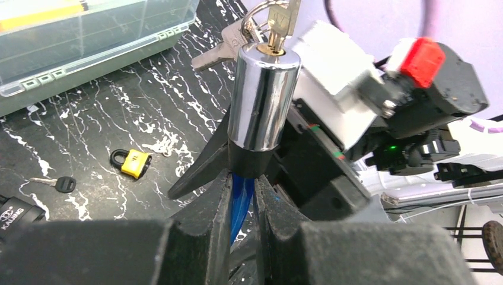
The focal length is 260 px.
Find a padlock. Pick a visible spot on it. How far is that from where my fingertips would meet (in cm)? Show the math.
Where the fingertips would meet: at (242, 175), depth ~ 14.9 cm
Padlock: at (135, 165), depth ~ 47.7 cm
Ahead = object depth - fingertip depth = 47.7 - 14.9 = 32.8 cm
Right of the fingertips ~ -20.5 cm
Down from the fingertips ~ 2.1 cm
Distance = sqrt(ahead**2 + right**2 + down**2) = sqrt(32.8**2 + (-20.5)**2 + 2.1**2) = 38.7 cm
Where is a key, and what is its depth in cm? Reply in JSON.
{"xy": [65, 183], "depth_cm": 42.9}
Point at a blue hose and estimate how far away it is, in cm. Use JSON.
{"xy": [243, 185], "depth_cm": 13.7}
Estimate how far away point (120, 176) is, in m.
0.48
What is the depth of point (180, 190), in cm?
21.1
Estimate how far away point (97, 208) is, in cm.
44.7
